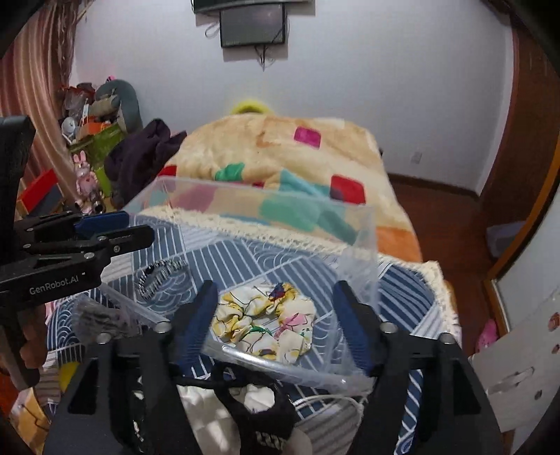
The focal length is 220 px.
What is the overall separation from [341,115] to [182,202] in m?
1.361

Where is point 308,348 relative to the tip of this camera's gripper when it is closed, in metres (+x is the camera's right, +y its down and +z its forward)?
(0.027, 0.058, 0.029)

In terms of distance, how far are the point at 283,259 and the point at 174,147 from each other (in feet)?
2.008

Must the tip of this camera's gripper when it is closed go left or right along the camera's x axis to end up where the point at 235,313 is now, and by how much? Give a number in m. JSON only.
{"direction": "left", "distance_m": 0.033}

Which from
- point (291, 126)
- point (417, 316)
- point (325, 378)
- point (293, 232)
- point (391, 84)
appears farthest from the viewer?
point (391, 84)

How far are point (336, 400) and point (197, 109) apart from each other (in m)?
1.666

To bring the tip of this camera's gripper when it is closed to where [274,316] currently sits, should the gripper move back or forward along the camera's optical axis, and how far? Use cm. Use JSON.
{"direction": "forward", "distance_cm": 5.6}

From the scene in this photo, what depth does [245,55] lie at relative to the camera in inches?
40.12

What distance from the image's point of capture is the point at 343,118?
1.268m

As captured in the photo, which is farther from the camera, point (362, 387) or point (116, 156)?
point (116, 156)

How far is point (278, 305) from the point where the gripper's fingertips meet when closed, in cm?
6.1

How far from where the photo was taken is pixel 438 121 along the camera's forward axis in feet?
3.617

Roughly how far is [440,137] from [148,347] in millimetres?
1914

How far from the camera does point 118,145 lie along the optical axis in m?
0.710

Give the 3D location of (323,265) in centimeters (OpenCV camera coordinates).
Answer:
(5.7, 3.8, 23.9)

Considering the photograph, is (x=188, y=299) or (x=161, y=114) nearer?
(x=188, y=299)

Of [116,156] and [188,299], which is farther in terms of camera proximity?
[116,156]

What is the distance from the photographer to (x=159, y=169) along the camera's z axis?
2.065 feet

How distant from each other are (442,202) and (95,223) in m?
1.986

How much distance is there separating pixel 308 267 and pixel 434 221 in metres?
1.461

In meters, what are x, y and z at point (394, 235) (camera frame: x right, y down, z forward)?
(0.240, 0.005, 0.382)

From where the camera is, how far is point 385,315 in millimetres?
182

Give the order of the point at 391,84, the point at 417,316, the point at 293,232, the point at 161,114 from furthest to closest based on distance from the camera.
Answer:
the point at 161,114 > the point at 391,84 > the point at 293,232 > the point at 417,316

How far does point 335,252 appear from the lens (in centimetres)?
25.2

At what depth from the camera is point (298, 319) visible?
0.551 ft

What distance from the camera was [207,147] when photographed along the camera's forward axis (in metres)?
0.635

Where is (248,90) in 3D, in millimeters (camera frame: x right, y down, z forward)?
(-161, -938, 1197)
